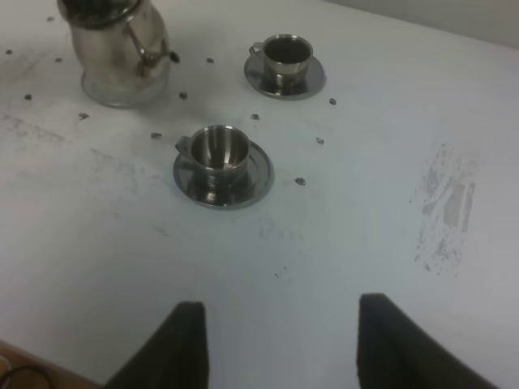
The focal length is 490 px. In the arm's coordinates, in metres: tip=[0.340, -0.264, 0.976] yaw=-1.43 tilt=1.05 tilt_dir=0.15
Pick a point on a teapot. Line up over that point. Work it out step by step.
Teapot: pixel (122, 48)
Spot straight below the gripper: below the picture
Error right in the picture ≈ -0.130 m
Error up in the picture ≈ 0.344 m
Picture right, in the arm's axes = (cos(yaw), sin(yaw)) = (cos(-1.43), sin(-1.43)) = (0.140, -0.990)
Picture up, in the arm's axes = (-sin(yaw), cos(yaw)) = (0.990, 0.140)
Move = error right × picture right + error up × picture up = -0.130 × (0.140, -0.990) + 0.344 × (0.990, 0.140) = (0.322, 0.177) m
New position = tip + move = (0.340, -0.264) + (0.322, 0.177) = (0.662, -0.087) m
Distance to move = √(0.322² + 0.177²) = 0.367 m
Lined up to begin with (within 0.02 m)? 0.367 ≥ 0.02, so no
